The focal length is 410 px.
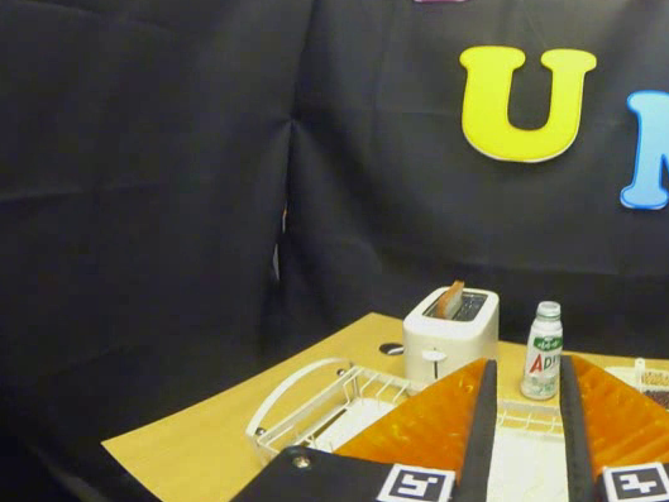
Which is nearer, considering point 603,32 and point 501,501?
point 501,501

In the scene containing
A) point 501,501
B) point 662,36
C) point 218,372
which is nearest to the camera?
point 501,501

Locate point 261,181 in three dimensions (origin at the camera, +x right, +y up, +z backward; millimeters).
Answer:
(-112, 107, -596)

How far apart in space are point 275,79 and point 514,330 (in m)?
0.518

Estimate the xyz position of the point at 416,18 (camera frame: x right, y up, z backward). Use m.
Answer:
(0.085, 0.378, -0.505)

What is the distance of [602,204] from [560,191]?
0.182 ft

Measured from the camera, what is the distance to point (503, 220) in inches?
18.99

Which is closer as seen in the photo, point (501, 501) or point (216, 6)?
point (501, 501)

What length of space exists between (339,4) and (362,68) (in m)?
0.144

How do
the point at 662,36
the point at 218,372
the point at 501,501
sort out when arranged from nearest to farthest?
the point at 501,501, the point at 662,36, the point at 218,372

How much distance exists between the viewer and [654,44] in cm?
34.5

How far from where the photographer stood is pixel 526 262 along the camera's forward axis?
1.552 ft

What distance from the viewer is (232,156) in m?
0.547

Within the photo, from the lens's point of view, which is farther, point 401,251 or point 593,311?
point 401,251

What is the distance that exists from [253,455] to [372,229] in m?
0.392

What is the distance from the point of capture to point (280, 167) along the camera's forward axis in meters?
0.611

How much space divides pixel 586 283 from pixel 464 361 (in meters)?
0.253

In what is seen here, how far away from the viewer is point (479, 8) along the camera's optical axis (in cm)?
46.1

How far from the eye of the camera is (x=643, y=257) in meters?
0.388

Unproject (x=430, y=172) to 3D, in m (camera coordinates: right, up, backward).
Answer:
(0.123, 0.117, -0.520)

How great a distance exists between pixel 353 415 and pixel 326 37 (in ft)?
1.841

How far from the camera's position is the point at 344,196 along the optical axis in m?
0.587

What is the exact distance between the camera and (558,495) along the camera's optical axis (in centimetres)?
19.0
